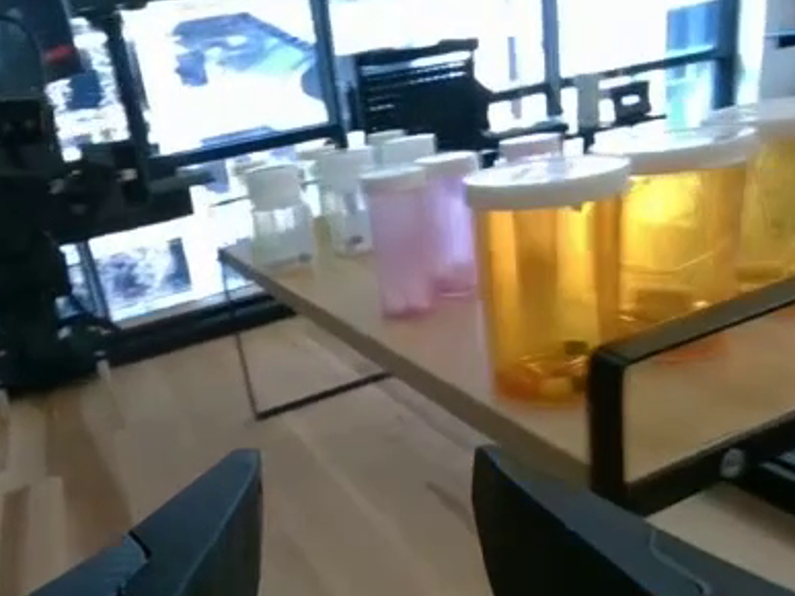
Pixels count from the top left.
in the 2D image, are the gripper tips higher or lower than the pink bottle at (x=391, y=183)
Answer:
lower
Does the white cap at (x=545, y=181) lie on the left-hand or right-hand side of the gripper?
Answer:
right
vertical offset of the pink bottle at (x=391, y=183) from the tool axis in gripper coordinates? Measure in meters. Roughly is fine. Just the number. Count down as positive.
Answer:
-0.03
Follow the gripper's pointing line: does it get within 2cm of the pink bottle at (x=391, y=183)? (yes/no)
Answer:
no
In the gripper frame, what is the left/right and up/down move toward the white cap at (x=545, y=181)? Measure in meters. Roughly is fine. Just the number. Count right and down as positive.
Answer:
[0.05, -0.04]
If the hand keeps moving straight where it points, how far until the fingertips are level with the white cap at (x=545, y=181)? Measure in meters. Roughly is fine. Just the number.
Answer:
0.09
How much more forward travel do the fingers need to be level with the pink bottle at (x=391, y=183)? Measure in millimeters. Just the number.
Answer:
181
